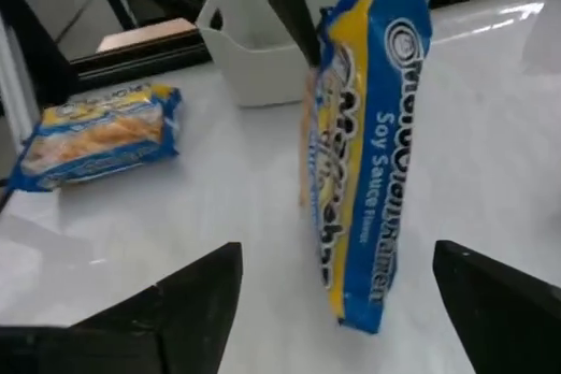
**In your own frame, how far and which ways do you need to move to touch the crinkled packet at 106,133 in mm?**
About 172 millimetres left, 4 millimetres up and 186 millimetres forward.

